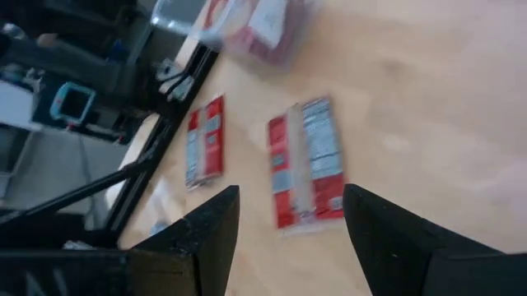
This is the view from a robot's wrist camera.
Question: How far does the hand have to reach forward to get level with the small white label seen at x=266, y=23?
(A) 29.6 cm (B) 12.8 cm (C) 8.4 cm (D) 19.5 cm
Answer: A

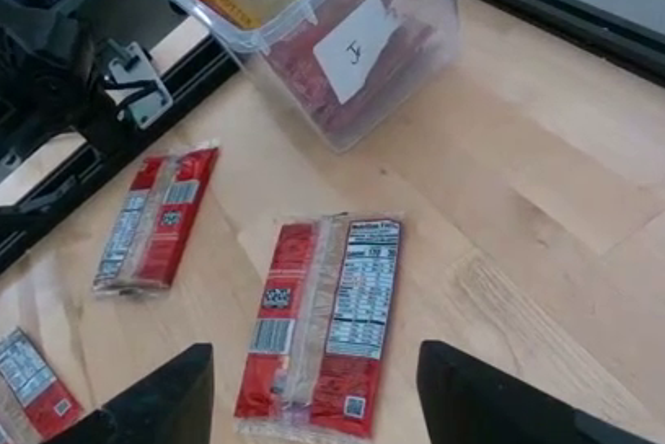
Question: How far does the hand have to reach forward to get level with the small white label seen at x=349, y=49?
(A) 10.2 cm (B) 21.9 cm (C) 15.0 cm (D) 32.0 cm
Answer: D

